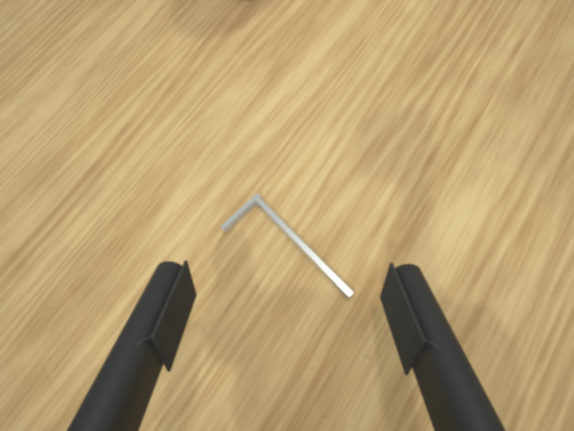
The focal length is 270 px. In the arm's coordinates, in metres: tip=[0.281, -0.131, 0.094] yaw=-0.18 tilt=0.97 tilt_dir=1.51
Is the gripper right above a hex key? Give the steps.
Hex key: pixel (294, 239)
Going straight down, the gripper lands at: (297, 286)
Offset right in the picture ≈ 0.000 m
Offset up in the picture ≈ 0.021 m
Picture right, in the arm's axes = (cos(yaw), sin(yaw)) = (cos(-0.18), sin(-0.18)) = (0.984, -0.179)
Picture up, in the arm's axes = (-sin(yaw), cos(yaw)) = (0.179, 0.984)
Move = offset right × picture right + offset up × picture up = 0.000 × (0.984, -0.179) + 0.021 × (0.179, 0.984) = (0.004, 0.021) m
Target = tip + move = (0.281, -0.131) + (0.004, 0.021) = (0.285, -0.110) m
Length of the move = √(0.004² + 0.021²) = 0.021 m
Lined up (within 0.02 m)? 0.021 ≥ 0.02, so no
